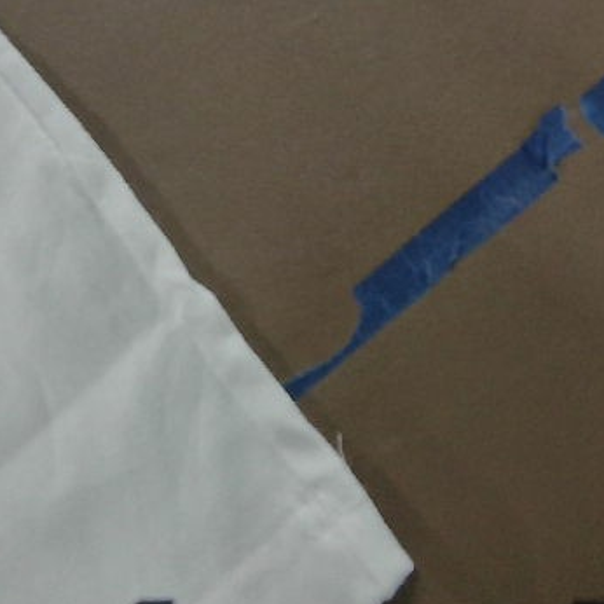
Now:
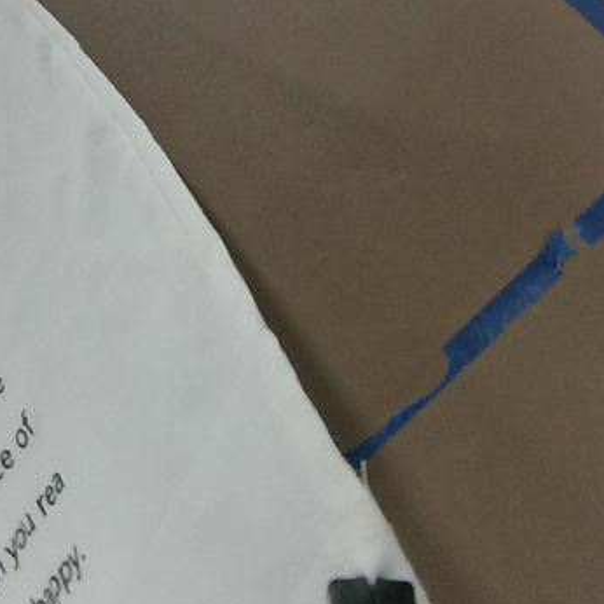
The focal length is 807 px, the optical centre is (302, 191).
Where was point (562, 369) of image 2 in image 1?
[548, 334]
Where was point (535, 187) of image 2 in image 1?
[521, 41]
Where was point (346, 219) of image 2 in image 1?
[221, 79]
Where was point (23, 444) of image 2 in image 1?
out of view
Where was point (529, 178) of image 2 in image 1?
[514, 27]
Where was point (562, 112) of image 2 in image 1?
out of view
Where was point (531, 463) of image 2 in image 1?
[485, 490]
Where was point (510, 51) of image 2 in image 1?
out of view
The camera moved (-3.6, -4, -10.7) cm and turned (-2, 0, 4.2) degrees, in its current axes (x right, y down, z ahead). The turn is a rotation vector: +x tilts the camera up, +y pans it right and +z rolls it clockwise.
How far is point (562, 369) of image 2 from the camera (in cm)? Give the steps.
Match in image 1: (548, 334)
Lens distortion: small
Corrected for the turn = (548, 334) rotated by (2, 0, -4.2) degrees = (555, 287)
Shift in y = 287 - 369 = -82 px
Pixels from centre = 287 - 191 = 96 px
Depth = (focal length · move down - pixels from centre · move ahead) / shift = (807 · (-4) - 96 · (-10.7)) / (-82) = (-3228 - (-1027.2)) / (-82) = -2200.8 / (-82) = 26.8 cm
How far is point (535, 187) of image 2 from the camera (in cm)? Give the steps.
Match in image 1: (521, 41)
Lens distortion: small
Corrected for the turn = (521, 41) rotated by (2, 0, -4.2) degrees = (510, -4)
Shift in y = -4 - 187 = -191 px
Pixels from centre = -4 - 191 = -195 px
Depth = (focal length · move down - pixels from centre · move ahead) / shift = (807 · (-4) - (-195) · (-10.7)) / (-191) = (-3228 - 2086.5) / (-191) = -5314.5 / (-191) = 27.8 cm
